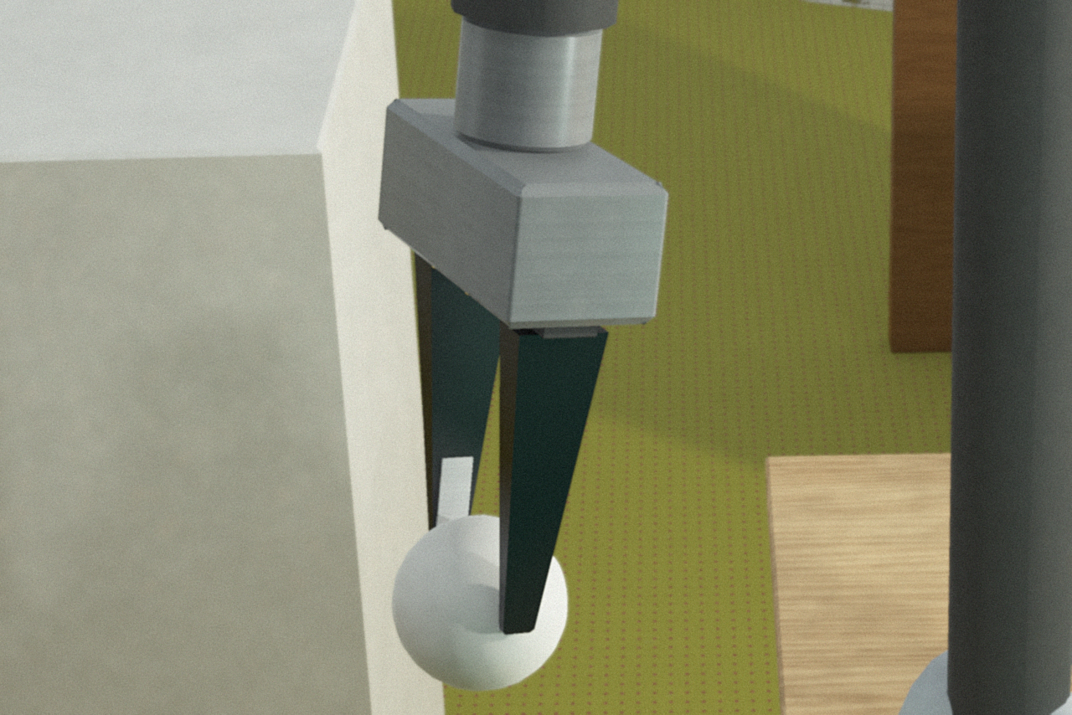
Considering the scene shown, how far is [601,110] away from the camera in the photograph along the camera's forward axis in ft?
14.107

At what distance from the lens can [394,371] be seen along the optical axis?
245.6 centimetres

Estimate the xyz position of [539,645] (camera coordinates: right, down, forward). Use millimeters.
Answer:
(1, 108, 1048)

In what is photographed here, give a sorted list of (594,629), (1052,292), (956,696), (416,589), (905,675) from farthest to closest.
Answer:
(594,629), (905,675), (956,696), (1052,292), (416,589)

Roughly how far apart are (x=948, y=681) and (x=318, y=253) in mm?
798

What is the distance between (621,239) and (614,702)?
6.511 feet

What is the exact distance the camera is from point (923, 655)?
5.374 ft

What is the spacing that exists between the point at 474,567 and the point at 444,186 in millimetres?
143

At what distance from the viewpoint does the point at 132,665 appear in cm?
221.7

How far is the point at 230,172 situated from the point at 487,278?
106.5 centimetres

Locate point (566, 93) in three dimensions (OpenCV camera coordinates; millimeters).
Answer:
(11, -93, 986)

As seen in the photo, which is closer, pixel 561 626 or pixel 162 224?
pixel 561 626

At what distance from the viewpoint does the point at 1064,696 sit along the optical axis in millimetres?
1350

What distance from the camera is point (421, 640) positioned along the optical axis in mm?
1044

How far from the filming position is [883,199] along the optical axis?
3.966 meters

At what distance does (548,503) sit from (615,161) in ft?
0.414

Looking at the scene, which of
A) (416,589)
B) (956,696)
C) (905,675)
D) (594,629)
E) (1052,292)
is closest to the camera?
(416,589)

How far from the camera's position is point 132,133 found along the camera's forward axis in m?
2.041

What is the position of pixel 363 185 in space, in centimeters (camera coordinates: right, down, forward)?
(-13.9, -13.8, 224.9)

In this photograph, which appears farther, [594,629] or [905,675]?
[594,629]

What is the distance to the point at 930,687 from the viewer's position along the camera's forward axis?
137.9 cm

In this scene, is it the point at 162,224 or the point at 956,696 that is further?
the point at 162,224

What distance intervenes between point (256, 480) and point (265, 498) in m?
0.017
